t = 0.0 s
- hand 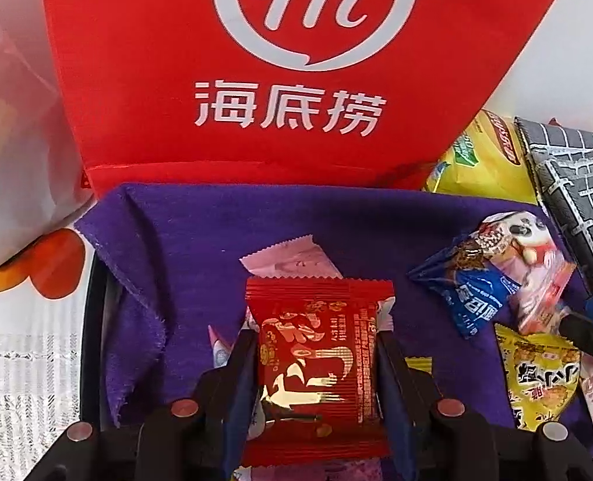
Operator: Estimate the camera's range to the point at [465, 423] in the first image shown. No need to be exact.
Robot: 3 inches
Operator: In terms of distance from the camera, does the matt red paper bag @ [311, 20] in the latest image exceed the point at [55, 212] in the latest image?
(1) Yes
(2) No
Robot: 2
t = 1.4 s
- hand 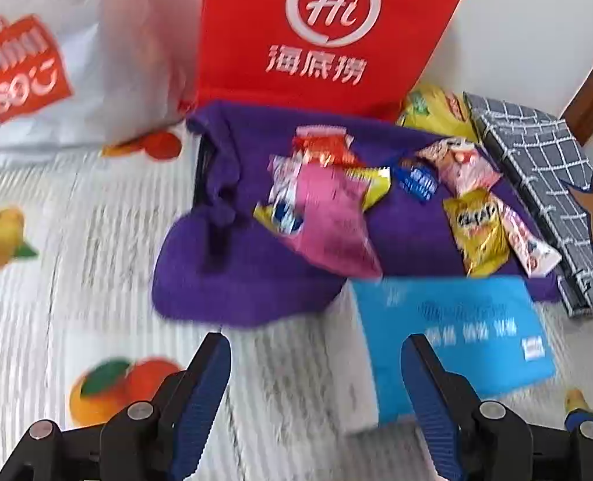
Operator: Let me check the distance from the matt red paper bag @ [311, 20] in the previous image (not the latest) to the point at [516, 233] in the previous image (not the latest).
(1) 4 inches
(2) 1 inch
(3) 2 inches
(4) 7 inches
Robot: 4
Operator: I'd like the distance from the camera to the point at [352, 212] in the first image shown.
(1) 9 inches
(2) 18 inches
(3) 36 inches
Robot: 1
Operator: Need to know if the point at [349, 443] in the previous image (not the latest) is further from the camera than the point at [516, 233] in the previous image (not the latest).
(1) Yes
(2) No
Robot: 2
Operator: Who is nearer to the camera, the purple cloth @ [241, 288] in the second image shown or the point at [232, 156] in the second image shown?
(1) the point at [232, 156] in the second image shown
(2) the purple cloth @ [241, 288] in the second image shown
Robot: 2
